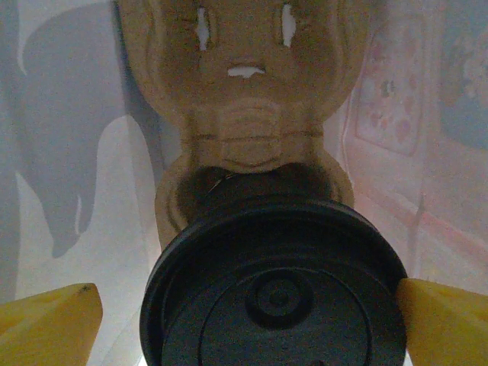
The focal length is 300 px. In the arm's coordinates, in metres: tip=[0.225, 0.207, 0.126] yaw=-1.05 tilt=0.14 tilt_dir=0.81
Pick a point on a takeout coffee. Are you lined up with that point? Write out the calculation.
Takeout coffee: at (275, 297)
Where the gripper would land: (248, 296)
Gap right in the image ≈ 0.008 m
Gap up in the image ≈ 0.004 m
Image right, in the arm's axes = (cos(yaw), sin(yaw)) = (cos(-1.05), sin(-1.05)) = (0.498, -0.867)
Image up, in the arm's axes = (-sin(yaw), cos(yaw)) = (0.867, 0.498)
Move = gap right × image right + gap up × image up = 0.008 × (0.498, -0.867) + 0.004 × (0.867, 0.498) = (0.007, -0.005) m
Target = tip + move = (0.225, 0.207) + (0.007, -0.005) = (0.232, 0.202) m
Length of the move = √(0.007² + (-0.005)²) = 0.009 m
Lined up (within 0.02 m)? 0.009 < 0.02, so yes
